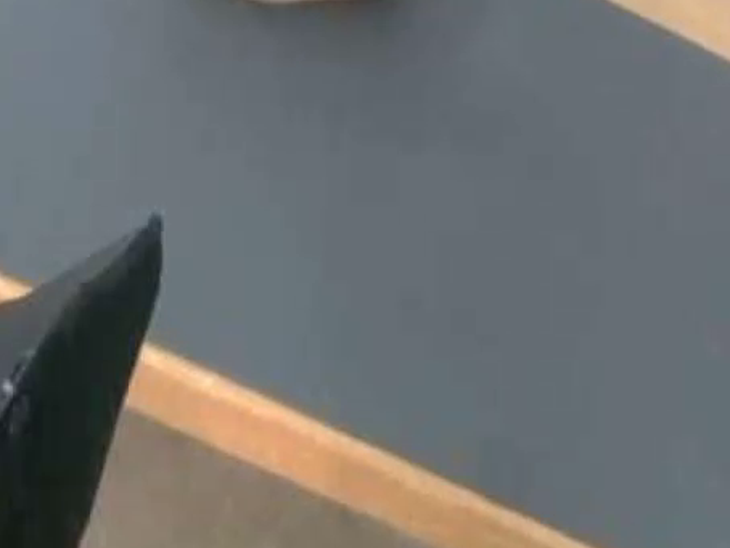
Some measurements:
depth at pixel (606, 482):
11.6 in
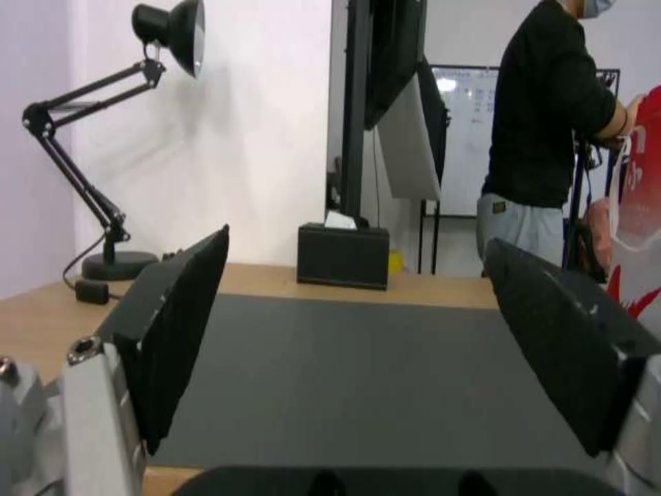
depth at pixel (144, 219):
35.0 in
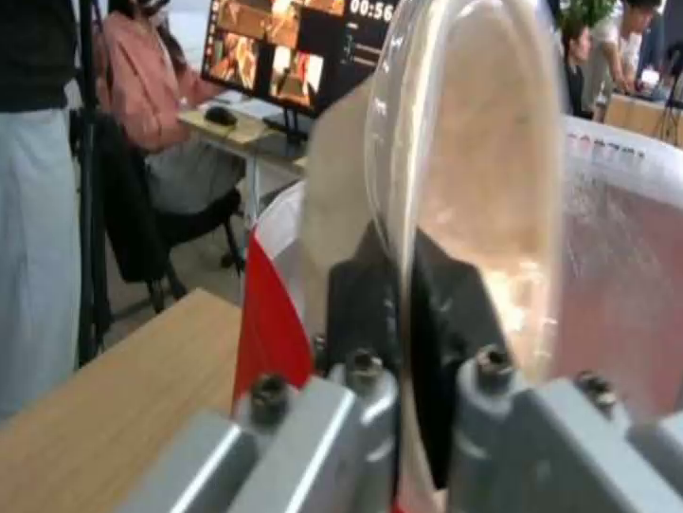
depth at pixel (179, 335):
25.7 in
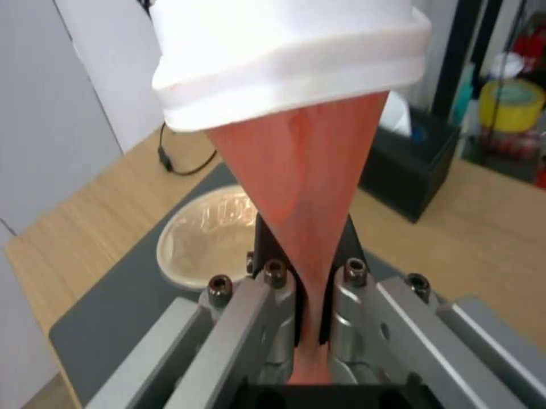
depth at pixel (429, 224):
18.4 in
